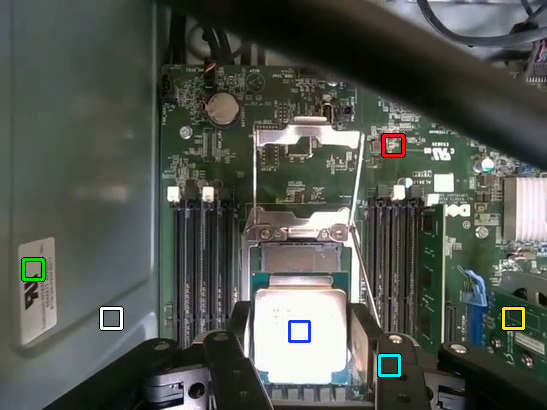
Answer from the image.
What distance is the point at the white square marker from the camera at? It's roughly 15.4 cm from the lens.
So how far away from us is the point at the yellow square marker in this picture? Looks like 18.6 cm.
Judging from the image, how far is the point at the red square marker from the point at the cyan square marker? The distance is about 15.9 cm.
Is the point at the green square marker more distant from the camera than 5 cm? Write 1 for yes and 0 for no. 1
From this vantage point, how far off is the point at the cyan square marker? About 9.3 cm.
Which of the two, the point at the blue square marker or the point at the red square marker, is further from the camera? It would be the point at the red square marker.
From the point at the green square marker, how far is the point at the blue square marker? I get 10.4 cm.
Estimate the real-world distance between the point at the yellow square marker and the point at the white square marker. Close to 21.1 cm.
